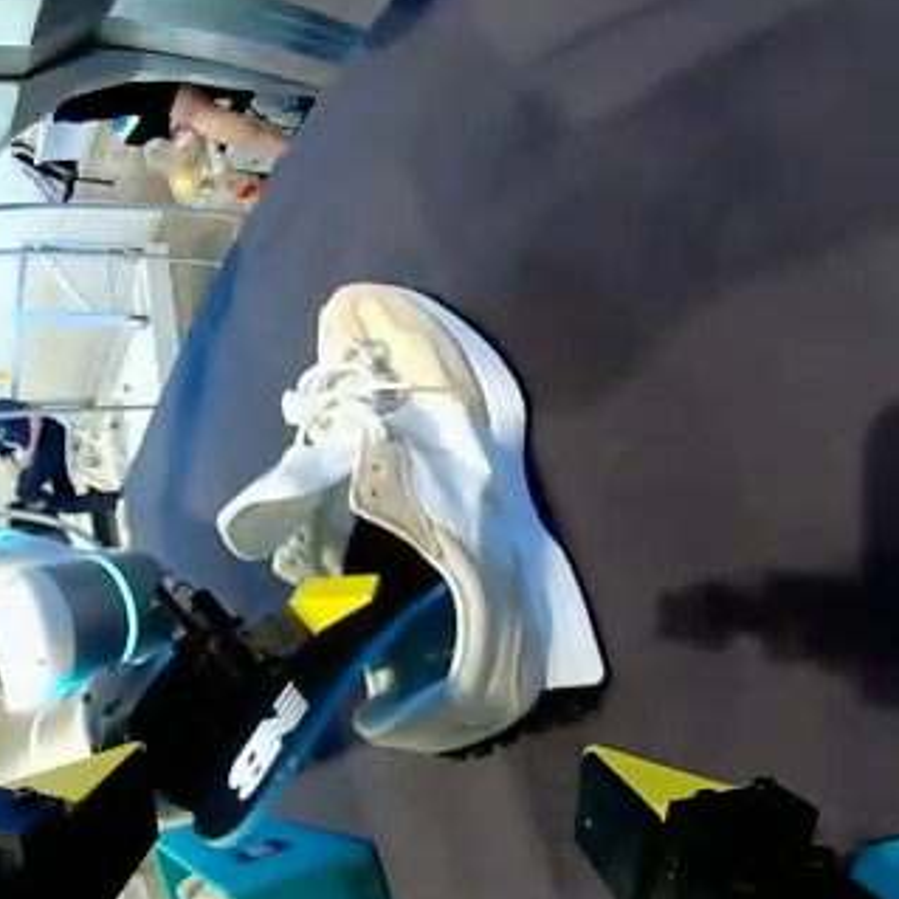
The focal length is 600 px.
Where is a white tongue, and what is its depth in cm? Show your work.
Pixel: (274, 505)
Edges: (229, 547), (350, 438)
Apparent size = √((350 - 229)² + (547 - 438)²) = 163 px
Actual size ≈ 7.9 cm
Depth = focal length · actual size / apparent size = 600 · 7.9 / 163 = 29.1 cm
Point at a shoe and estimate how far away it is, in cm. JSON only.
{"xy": [407, 412], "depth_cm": 29.3}
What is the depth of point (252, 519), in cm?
27.8
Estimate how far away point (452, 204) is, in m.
0.339
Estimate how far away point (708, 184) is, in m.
0.204
